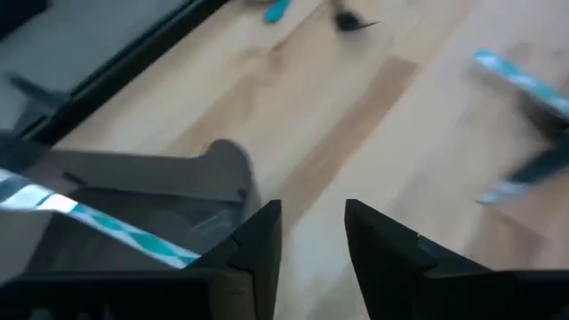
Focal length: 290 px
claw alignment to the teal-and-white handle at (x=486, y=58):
150 mm to the right; 56 mm up.
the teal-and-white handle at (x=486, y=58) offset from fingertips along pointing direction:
148 mm.
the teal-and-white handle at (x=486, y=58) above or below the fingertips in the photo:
Above.
